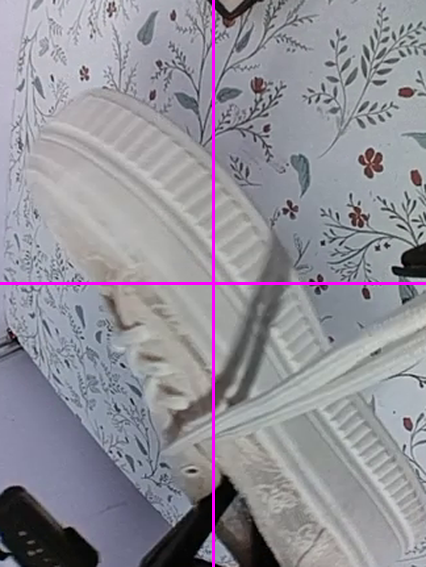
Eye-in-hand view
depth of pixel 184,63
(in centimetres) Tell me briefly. The range from the camera to pixel 184,63 is 31.4 cm.
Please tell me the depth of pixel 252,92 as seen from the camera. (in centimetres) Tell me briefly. The estimated depth of pixel 252,92 from the camera is 28.7 cm.
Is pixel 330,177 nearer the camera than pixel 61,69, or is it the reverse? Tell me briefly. The nearer to the camera, of pixel 330,177 and pixel 61,69, is pixel 330,177.
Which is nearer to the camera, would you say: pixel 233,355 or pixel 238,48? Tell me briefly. Between pixel 238,48 and pixel 233,355, the nearer to the camera turns out to be pixel 233,355.
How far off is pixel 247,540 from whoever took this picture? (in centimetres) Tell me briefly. The z-distance from the camera to pixel 247,540 is 18.6 cm.
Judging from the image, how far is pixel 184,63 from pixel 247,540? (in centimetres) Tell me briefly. The 3D distance between pixel 184,63 and pixel 247,540 comes to 31.7 cm.
